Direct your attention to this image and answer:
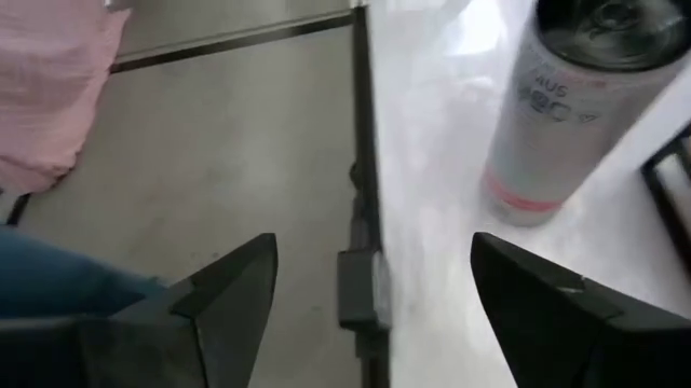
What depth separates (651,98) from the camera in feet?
0.432

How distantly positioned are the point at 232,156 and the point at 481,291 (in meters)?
1.322

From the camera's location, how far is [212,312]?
0.061m

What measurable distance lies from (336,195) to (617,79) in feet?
3.405

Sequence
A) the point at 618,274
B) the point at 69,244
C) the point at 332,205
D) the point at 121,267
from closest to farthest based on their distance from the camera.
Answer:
the point at 618,274 → the point at 332,205 → the point at 121,267 → the point at 69,244

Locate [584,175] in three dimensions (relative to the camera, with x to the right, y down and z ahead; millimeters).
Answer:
(130, -10, 186)

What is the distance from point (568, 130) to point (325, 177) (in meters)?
1.056

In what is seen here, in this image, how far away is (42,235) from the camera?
1382 mm

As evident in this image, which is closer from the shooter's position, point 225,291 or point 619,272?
point 225,291

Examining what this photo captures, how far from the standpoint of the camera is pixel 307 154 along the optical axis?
1248mm

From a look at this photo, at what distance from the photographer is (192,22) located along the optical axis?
5.783 feet

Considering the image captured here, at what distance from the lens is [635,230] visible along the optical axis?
23.5 cm

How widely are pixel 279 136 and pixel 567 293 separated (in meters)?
1.300

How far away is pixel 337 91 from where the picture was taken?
4.404ft

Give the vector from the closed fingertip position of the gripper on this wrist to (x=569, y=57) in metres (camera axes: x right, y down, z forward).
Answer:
(0.070, -0.068, 0.015)

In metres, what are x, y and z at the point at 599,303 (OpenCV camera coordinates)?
(0.047, 0.020, 0.064)

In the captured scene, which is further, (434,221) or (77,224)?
(77,224)

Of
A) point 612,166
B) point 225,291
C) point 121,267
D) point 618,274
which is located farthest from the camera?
point 121,267

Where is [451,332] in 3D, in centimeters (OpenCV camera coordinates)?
(7.3, 9.4, 23.5)

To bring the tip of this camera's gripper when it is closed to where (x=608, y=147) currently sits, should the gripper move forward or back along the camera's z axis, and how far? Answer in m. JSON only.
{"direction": "forward", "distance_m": 0.053}

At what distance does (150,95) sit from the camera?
1.595 metres

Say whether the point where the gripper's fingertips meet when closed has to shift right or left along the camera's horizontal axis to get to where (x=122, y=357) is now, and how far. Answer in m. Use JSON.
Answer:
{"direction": "left", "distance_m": 0.036}

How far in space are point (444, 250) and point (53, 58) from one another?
1.918m

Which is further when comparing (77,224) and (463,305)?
(77,224)

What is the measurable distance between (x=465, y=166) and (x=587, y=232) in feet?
0.315

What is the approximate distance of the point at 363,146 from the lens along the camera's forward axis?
1.036 feet

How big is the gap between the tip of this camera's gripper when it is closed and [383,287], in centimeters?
12.1
